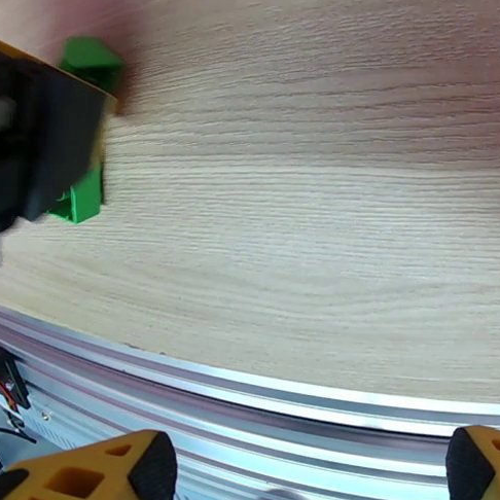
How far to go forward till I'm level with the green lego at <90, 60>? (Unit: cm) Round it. 13cm.
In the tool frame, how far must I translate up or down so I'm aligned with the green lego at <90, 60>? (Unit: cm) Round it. 8cm up.
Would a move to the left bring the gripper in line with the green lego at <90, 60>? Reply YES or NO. YES.
